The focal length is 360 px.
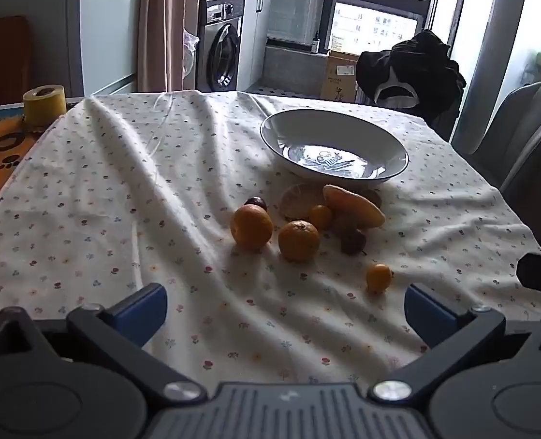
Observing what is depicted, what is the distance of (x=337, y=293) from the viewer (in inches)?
12.05

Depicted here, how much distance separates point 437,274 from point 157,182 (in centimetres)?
31.8

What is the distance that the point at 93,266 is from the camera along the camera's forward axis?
0.299 meters

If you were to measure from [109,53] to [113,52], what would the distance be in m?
0.026

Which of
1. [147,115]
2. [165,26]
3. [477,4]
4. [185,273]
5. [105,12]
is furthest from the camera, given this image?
[477,4]

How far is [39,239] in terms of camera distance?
31.1 centimetres

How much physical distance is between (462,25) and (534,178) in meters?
1.219

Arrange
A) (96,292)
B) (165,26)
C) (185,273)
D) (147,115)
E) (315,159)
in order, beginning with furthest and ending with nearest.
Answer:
(165,26)
(147,115)
(315,159)
(185,273)
(96,292)

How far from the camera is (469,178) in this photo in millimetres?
513

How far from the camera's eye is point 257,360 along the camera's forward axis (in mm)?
251

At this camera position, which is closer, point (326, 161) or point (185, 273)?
point (185, 273)

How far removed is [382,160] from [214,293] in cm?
32.0

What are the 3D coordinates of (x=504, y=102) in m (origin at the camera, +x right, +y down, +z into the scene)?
(0.921, -0.454, 1.142)

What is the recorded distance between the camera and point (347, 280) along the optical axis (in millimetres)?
324

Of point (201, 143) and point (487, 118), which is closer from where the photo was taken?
point (201, 143)

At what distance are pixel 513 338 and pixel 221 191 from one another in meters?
0.359

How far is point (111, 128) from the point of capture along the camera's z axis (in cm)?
49.0

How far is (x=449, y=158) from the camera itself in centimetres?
56.2

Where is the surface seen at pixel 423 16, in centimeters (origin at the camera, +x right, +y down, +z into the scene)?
(120.4, -160.3, 232.2)

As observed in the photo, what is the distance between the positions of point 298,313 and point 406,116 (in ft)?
1.899

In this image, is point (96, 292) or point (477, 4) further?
point (477, 4)

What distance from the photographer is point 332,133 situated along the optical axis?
533 millimetres

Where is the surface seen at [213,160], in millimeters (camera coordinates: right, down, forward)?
(-73, -75, 453)
